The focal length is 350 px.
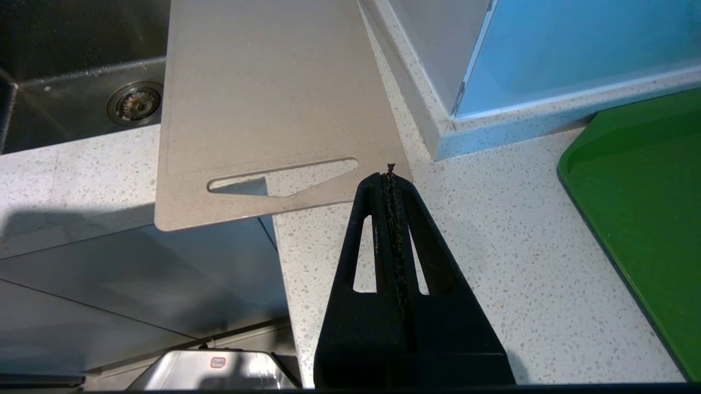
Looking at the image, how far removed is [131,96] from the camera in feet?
2.365

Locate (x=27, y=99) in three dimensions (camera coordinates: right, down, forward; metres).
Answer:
(-0.664, -0.202, 0.718)

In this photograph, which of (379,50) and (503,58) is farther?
(379,50)

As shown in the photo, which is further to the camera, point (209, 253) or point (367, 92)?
point (209, 253)

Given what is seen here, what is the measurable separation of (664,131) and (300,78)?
1.316 ft

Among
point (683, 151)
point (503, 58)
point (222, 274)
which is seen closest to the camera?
point (503, 58)

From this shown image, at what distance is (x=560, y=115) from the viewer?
0.352 m

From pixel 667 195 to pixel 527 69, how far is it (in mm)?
208

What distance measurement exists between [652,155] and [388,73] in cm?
29.8

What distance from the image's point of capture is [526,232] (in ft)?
1.086

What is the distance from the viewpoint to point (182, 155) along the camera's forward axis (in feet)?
1.206

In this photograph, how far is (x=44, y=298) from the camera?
475 millimetres

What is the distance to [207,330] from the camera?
2.817ft

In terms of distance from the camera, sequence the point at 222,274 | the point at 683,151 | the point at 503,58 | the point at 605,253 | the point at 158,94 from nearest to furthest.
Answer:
the point at 503,58, the point at 605,253, the point at 683,151, the point at 222,274, the point at 158,94

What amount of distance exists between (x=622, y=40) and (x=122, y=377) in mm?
1278

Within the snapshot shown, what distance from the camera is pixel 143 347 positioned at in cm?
87.6

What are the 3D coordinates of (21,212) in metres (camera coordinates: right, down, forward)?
(-0.324, 0.014, 0.344)

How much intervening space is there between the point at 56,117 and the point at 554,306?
0.897 m

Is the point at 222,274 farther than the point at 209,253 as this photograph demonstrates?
Yes

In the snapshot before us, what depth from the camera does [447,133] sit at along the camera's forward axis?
0.329 m

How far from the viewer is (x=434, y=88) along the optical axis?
337 mm

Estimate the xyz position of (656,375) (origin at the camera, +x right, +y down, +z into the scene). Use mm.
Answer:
(239, 139, 275)

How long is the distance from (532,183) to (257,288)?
496mm
